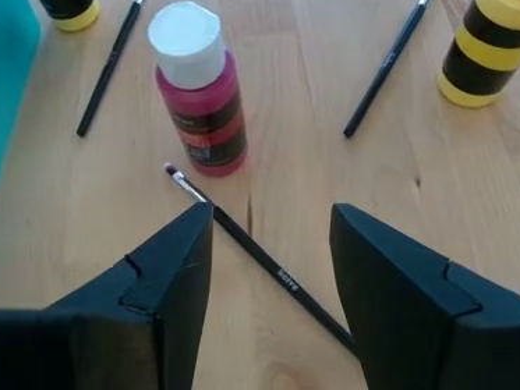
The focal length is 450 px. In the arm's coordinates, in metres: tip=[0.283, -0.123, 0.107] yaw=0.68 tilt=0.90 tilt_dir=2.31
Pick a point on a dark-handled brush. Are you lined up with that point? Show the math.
Dark-handled brush: pixel (253, 254)
Where the gripper would land, going straight down: (272, 316)
Offset right in the picture ≈ -0.007 m
Offset up in the picture ≈ 0.028 m
Picture right, in the arm's axes = (cos(yaw), sin(yaw)) = (cos(0.68), sin(0.68)) = (0.778, 0.629)
Picture up, in the arm's axes = (-sin(yaw), cos(yaw)) = (-0.629, 0.778)
Move = offset right · picture right + offset up · picture up = -0.007 · (0.778, 0.629) + 0.028 · (-0.629, 0.778) = (-0.023, 0.017) m
New position = tip + move = (0.283, -0.123) + (-0.023, 0.017) = (0.260, -0.106) m
Length of the move = √((-0.023)² + 0.017²) = 0.029 m
Lined up (within 0.02 m)? 0.029 ≥ 0.02, so no
